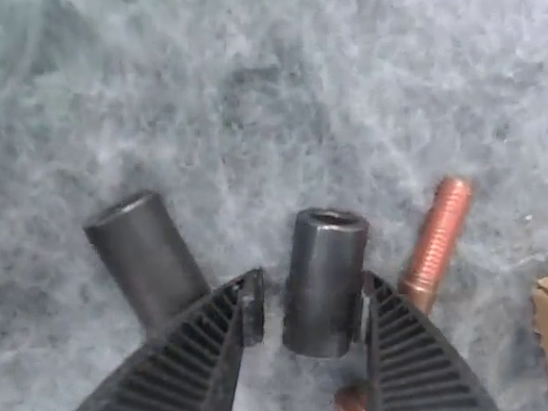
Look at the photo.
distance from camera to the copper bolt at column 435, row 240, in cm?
12.6 cm
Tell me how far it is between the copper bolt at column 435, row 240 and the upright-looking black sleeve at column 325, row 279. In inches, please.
1.3 in
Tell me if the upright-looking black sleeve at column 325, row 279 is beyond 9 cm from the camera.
Yes
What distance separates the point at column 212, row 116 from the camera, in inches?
4.8 in
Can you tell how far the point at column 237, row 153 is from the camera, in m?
0.125 m
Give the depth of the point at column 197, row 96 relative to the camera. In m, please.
0.122 m
